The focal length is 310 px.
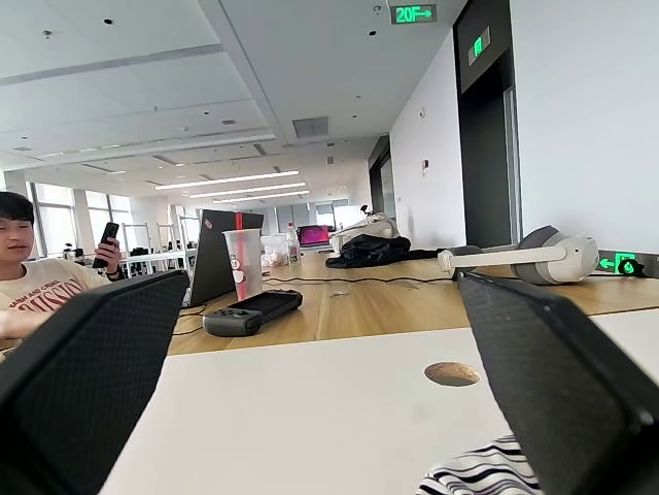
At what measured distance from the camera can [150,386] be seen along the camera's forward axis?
0.242 feet

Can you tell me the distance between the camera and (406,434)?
0.737 feet

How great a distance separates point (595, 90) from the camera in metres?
1.283

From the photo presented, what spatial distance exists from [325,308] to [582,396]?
22.84 inches

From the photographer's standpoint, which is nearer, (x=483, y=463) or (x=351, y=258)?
(x=483, y=463)

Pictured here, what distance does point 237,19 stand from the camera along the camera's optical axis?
79.77 inches

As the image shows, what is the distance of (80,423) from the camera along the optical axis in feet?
0.177

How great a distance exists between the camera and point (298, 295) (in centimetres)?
63.5

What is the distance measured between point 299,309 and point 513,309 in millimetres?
586

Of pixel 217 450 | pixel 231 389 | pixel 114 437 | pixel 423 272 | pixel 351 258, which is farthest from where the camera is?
pixel 351 258

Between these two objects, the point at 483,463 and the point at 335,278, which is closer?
the point at 483,463

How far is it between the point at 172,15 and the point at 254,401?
255.4cm

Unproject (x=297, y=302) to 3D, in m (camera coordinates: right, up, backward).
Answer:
(-0.068, -0.078, -0.630)

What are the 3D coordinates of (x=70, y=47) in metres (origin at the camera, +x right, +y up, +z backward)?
(-1.753, 1.457, -2.060)

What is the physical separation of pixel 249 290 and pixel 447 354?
501 mm

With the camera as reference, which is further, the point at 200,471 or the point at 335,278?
the point at 335,278

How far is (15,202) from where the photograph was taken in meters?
0.880

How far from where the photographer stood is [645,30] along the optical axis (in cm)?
103.8

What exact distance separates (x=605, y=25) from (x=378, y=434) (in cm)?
177.1

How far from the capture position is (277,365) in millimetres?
365

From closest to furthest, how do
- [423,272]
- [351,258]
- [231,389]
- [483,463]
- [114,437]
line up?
[114,437], [483,463], [231,389], [423,272], [351,258]

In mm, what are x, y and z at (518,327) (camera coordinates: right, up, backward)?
(38, -13, -64)

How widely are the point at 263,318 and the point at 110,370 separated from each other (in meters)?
0.470
